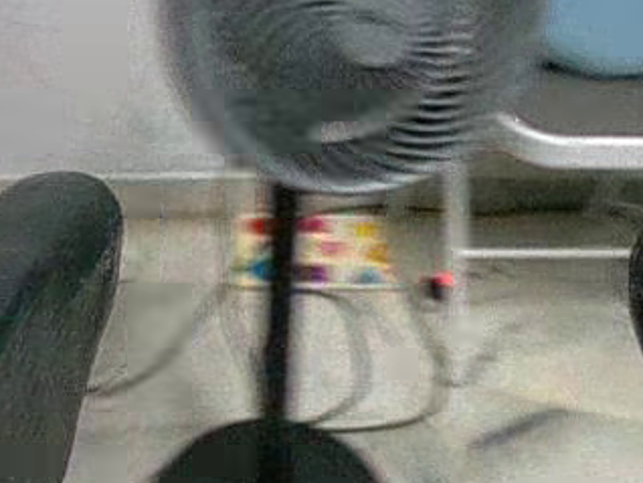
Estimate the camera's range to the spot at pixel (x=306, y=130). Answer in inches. 22.0 in.
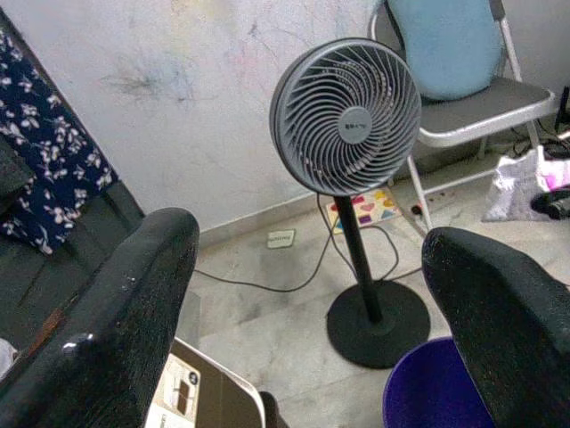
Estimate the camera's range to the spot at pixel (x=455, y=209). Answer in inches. 50.7 in.
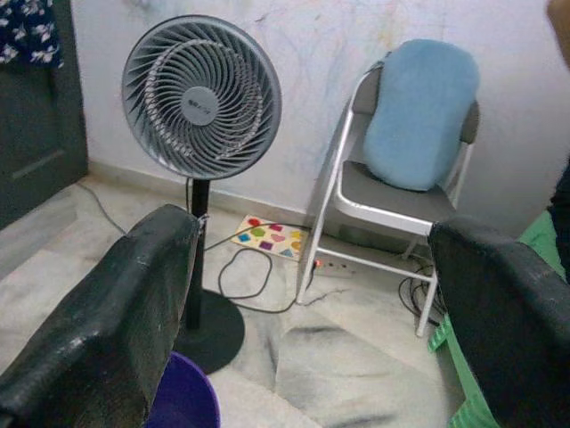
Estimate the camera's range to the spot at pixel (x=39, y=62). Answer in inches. 41.0 in.
